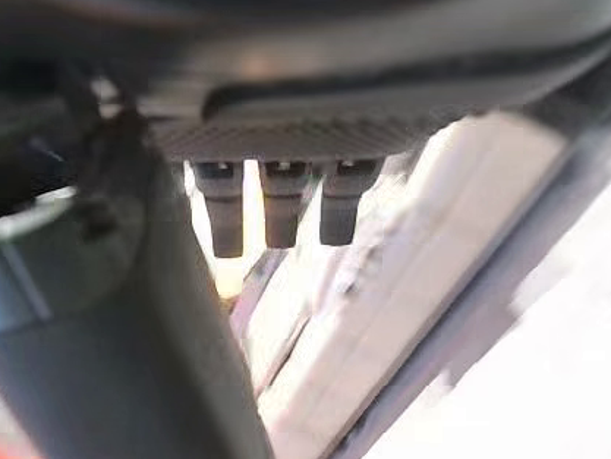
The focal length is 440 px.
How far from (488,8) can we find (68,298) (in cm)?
6.0

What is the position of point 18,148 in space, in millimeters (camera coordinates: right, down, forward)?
(-35, -10, 51)

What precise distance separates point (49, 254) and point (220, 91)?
0.029 meters

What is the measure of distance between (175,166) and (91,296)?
0.100 feet

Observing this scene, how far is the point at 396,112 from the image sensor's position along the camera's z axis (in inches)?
2.68

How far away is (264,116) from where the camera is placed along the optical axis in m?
0.062

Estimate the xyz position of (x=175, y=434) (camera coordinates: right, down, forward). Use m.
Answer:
(-0.020, 0.032, 0.064)

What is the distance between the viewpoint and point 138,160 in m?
0.056

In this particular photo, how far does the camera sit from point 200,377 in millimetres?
64

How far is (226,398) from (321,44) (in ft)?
0.175

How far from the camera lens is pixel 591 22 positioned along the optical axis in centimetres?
6.1

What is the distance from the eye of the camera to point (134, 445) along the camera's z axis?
6.2 centimetres

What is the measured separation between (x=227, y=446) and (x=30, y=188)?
5.1 centimetres

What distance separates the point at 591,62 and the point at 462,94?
16 millimetres

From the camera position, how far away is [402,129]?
0.073m

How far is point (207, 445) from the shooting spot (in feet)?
0.221

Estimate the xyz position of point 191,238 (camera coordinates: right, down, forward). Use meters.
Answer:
(-0.017, 0.001, 0.064)

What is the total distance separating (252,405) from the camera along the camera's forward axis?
0.079m
